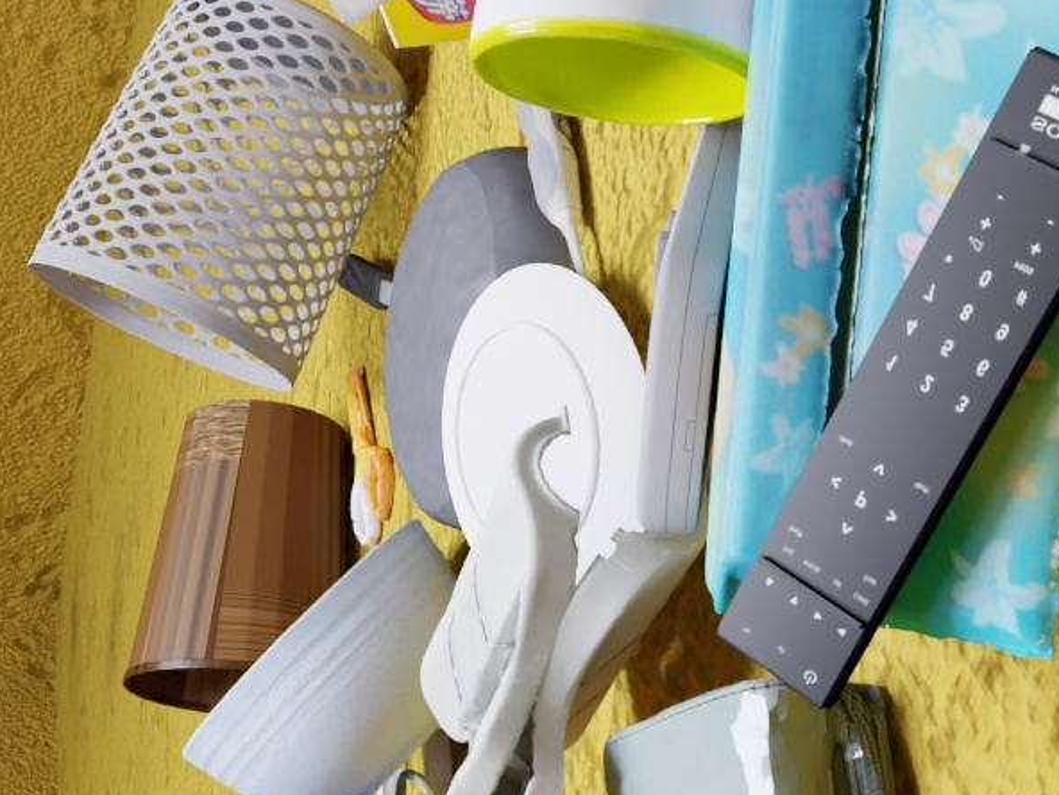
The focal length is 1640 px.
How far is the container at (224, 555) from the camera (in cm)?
99.3
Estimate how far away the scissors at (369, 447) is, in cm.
97.0
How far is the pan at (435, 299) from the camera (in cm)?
82.6
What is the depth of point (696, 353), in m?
0.448
